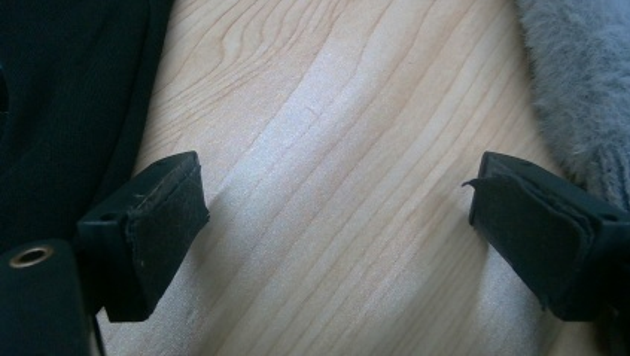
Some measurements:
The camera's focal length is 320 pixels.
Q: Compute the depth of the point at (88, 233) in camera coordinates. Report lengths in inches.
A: Somewhere near 2.2 inches.
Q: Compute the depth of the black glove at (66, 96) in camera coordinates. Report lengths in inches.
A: Somewhere near 3.8 inches.
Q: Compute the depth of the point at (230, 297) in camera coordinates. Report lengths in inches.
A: Somewhere near 3.5 inches.
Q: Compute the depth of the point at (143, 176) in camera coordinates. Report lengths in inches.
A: Somewhere near 2.8 inches.
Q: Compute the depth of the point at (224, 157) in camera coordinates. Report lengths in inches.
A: Somewhere near 4.2 inches.
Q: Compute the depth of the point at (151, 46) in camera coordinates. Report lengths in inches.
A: Somewhere near 4.6 inches.
